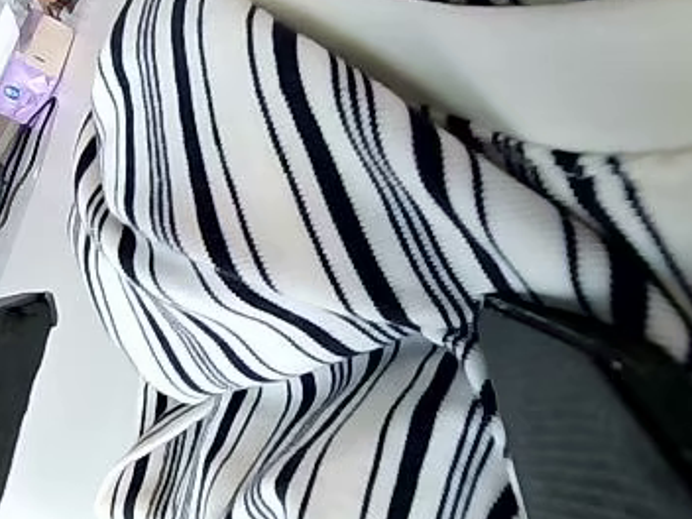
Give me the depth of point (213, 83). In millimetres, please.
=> Close to 114 millimetres.
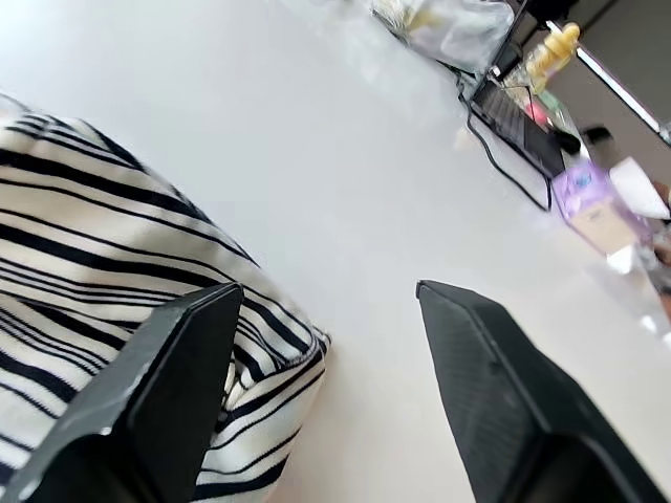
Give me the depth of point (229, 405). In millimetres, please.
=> Close to 119 millimetres.
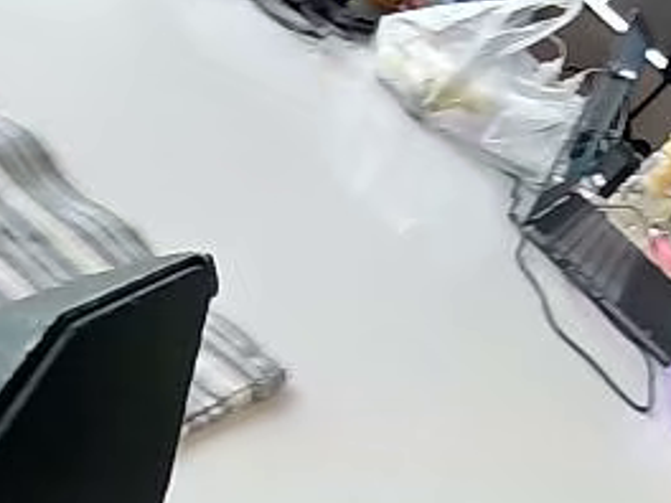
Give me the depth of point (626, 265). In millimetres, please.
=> Close to 882 millimetres.
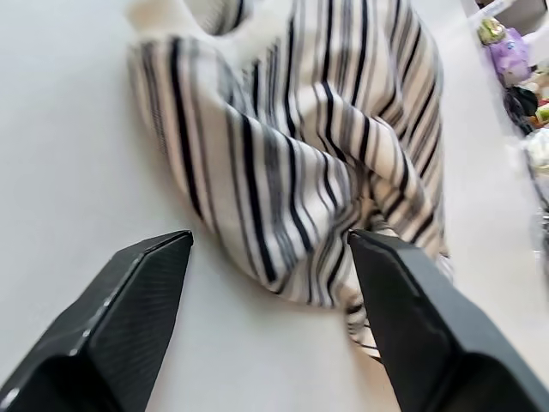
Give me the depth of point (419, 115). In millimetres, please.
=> Close to 173 millimetres.
